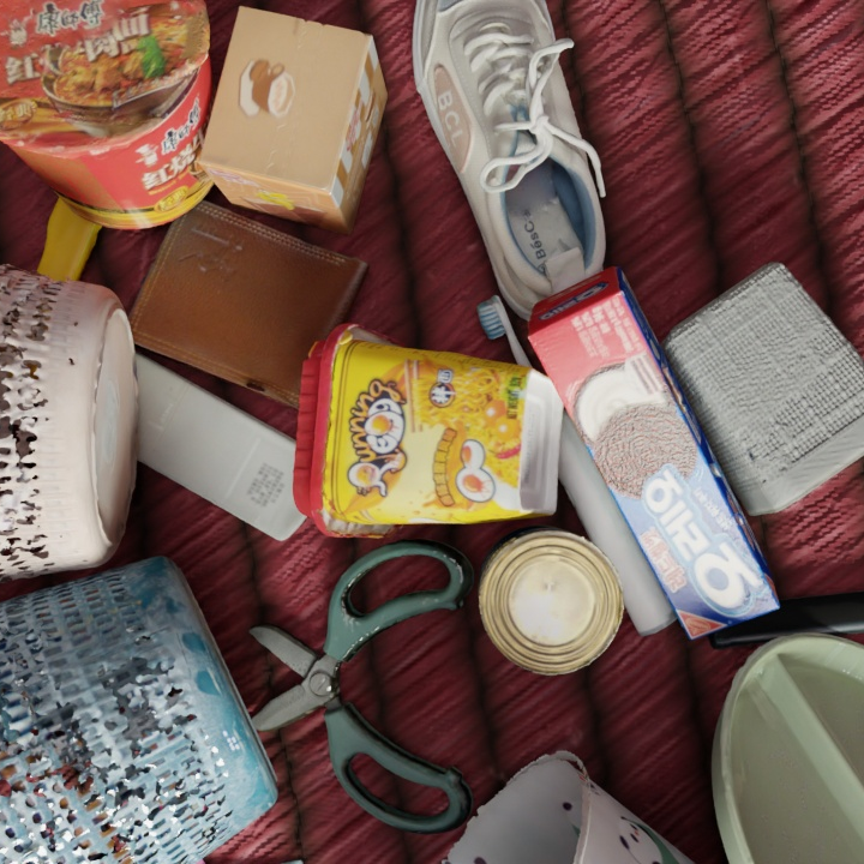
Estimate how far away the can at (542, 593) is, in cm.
61.2
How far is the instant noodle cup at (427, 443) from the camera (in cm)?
60.6
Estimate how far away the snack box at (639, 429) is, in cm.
60.5
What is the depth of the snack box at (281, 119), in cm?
64.2
